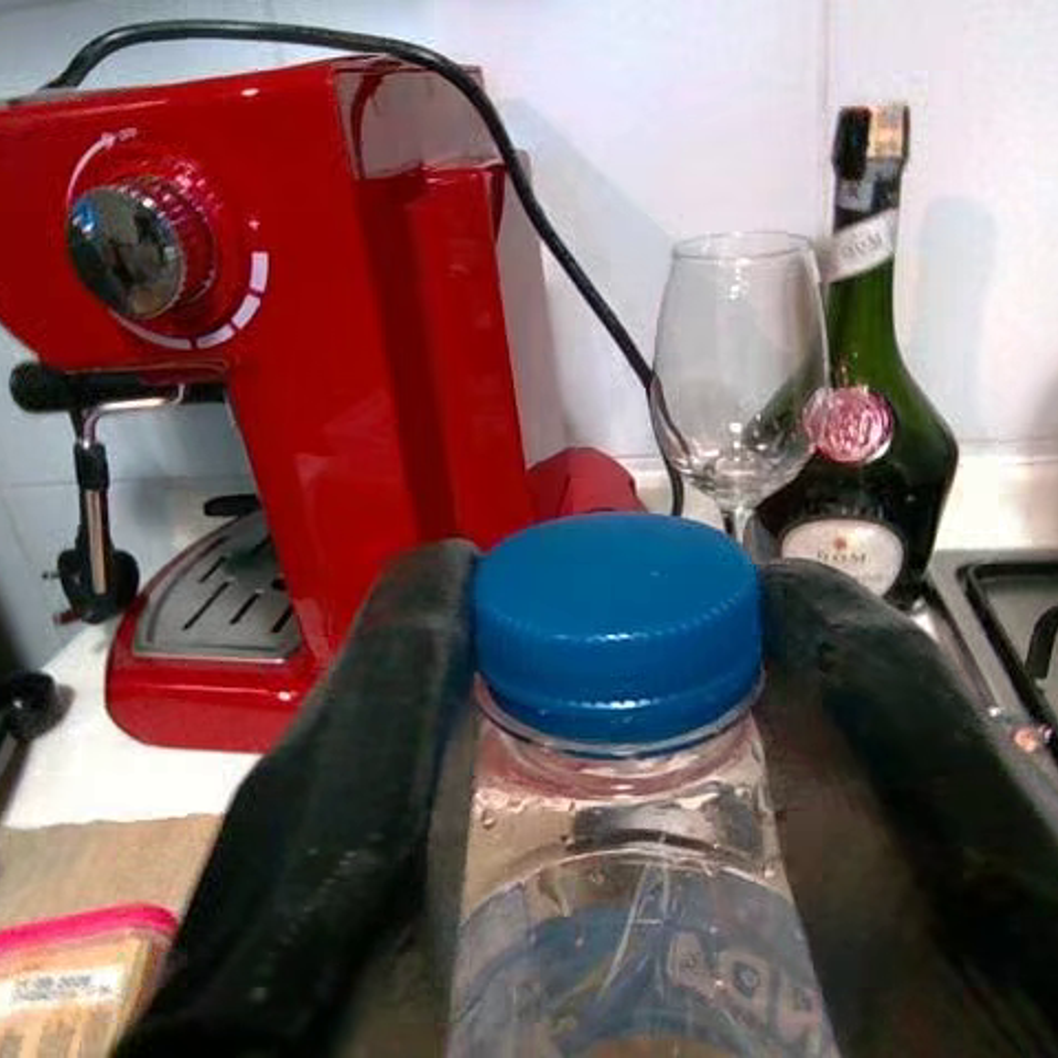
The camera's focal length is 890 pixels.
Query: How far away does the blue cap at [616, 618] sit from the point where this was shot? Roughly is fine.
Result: 0.08 metres
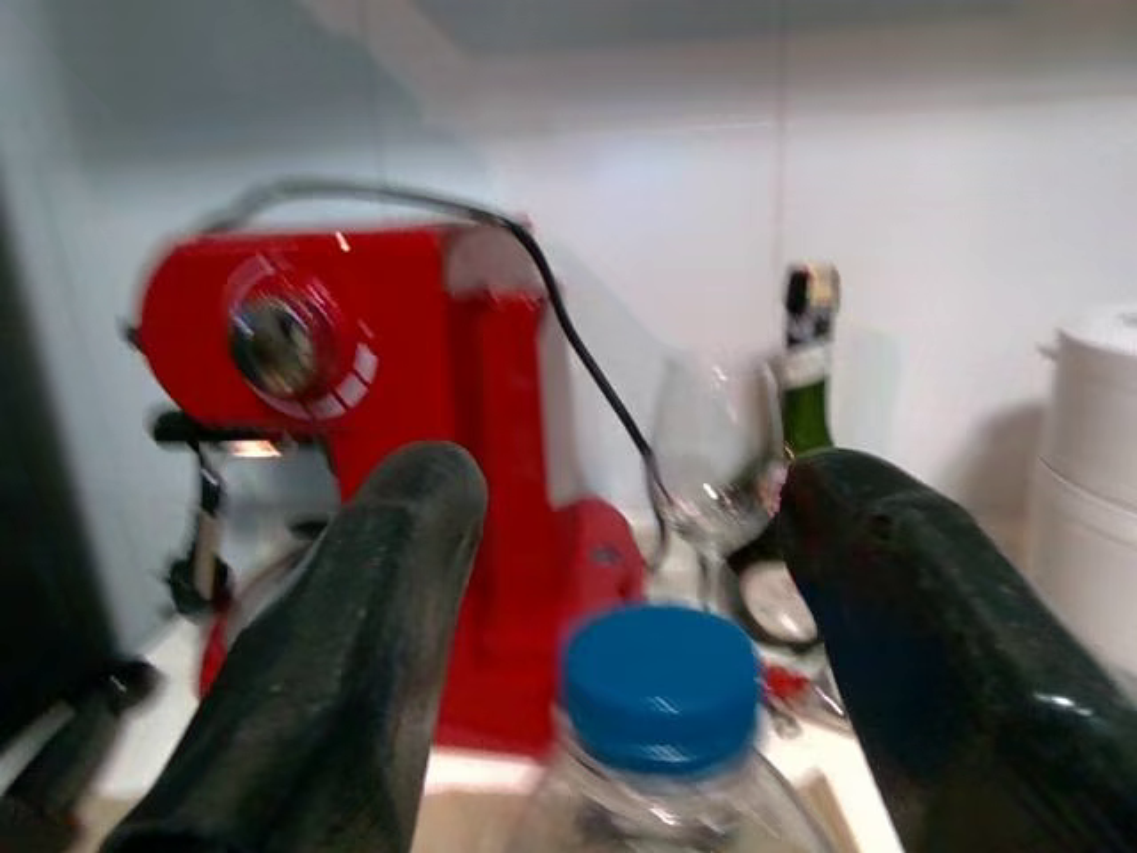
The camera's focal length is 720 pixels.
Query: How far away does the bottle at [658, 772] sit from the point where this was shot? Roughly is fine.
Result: 0.10 metres
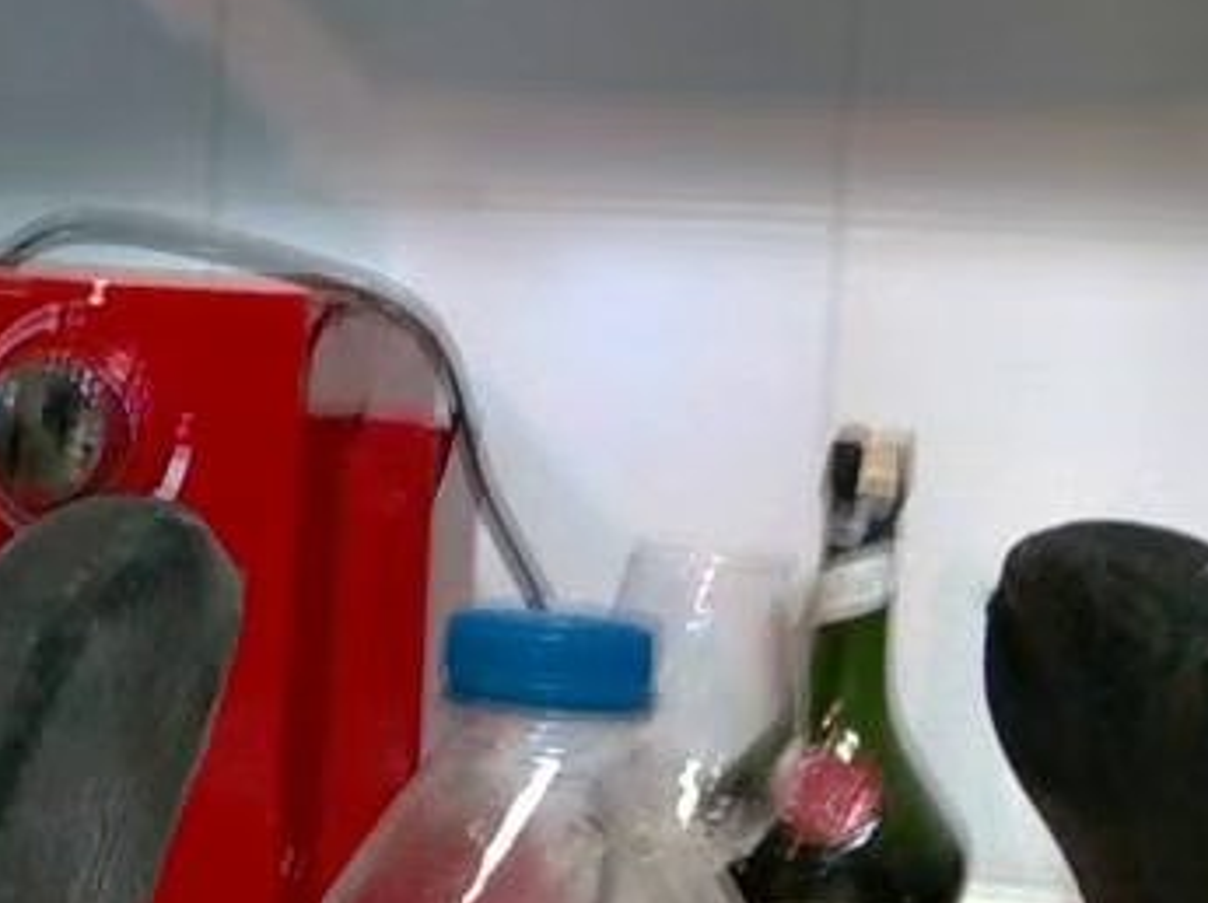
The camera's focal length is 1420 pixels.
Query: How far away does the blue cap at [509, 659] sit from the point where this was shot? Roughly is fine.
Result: 0.19 metres
